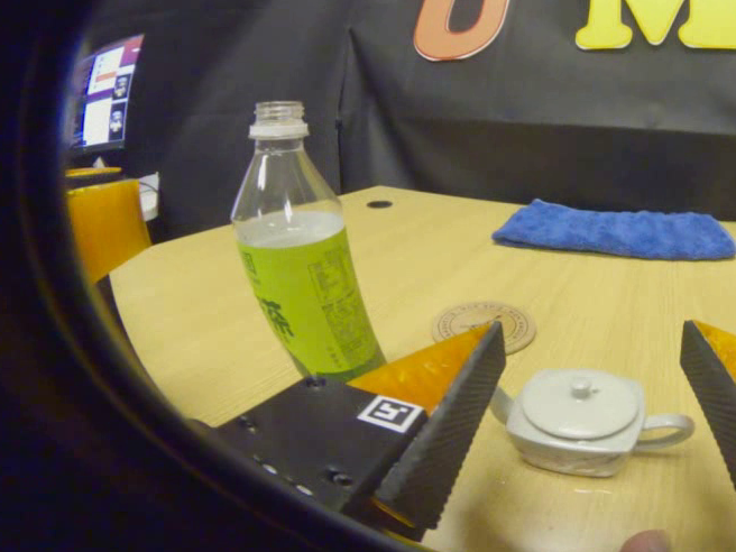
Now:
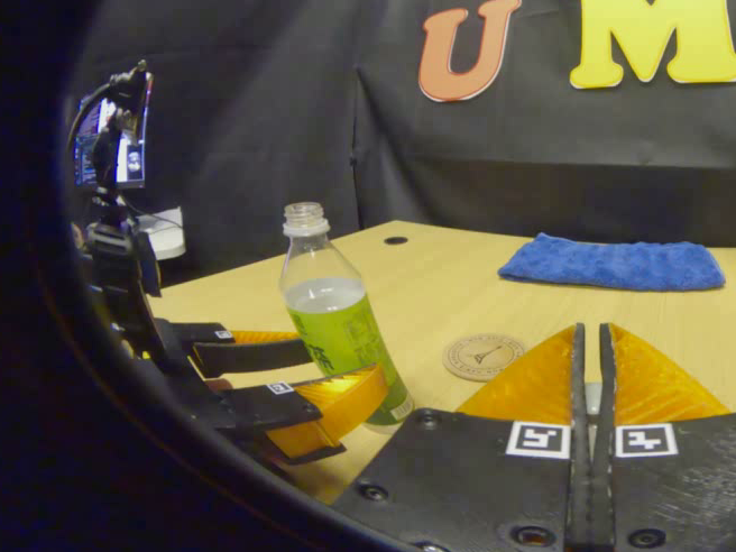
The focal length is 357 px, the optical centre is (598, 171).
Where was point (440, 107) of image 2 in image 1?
[435, 66]
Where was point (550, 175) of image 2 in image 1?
[548, 139]
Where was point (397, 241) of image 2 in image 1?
[381, 205]
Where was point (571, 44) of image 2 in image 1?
[579, 5]
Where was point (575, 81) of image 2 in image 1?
[580, 42]
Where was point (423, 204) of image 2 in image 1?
[410, 171]
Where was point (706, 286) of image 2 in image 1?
[718, 256]
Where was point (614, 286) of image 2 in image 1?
[620, 253]
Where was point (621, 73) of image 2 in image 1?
[629, 35]
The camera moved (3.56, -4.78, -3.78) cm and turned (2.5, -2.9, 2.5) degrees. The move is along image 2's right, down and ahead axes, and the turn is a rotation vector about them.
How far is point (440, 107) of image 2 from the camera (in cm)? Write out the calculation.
Same point in image 1: (435, 66)
Lens distortion: too large to triangulate
Depth by eye ≈ 83.5 cm
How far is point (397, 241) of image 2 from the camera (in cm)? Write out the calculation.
Same point in image 1: (381, 205)
Lens distortion: too large to triangulate
Depth by eye ≈ 68.2 cm
